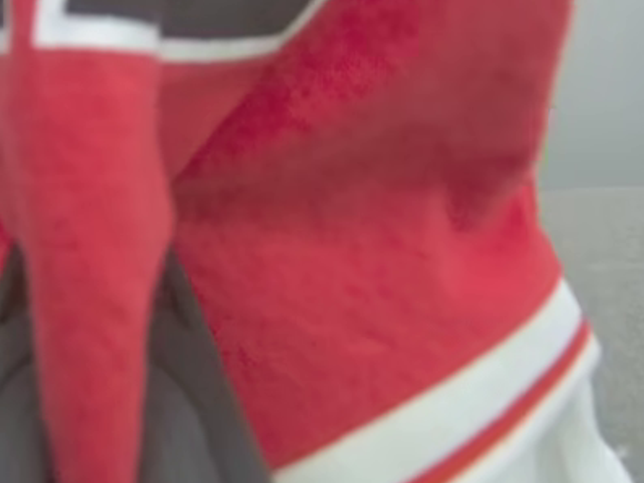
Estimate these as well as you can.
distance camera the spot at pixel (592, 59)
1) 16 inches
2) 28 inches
2
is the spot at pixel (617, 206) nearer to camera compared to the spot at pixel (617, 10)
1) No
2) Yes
2
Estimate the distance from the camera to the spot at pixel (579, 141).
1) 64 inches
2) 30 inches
2
